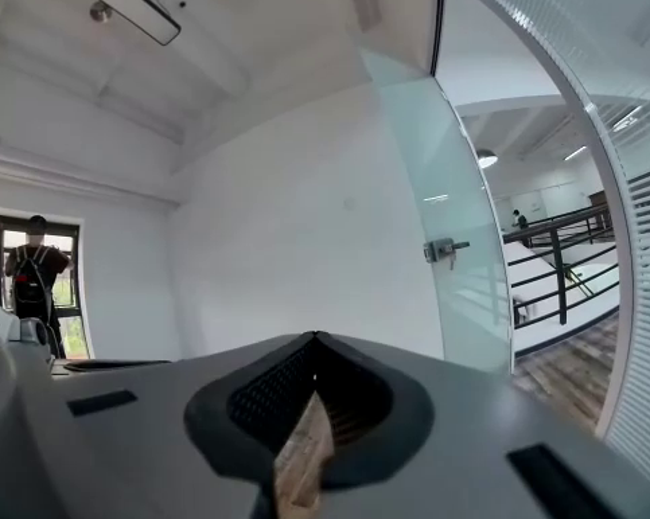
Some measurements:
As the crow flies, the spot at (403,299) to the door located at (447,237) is 0.73 meters.
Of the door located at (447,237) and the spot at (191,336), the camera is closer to the door located at (447,237).
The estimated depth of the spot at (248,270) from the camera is 1.71 meters.
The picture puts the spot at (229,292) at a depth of 1.79 meters.
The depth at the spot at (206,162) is 1.85 meters.
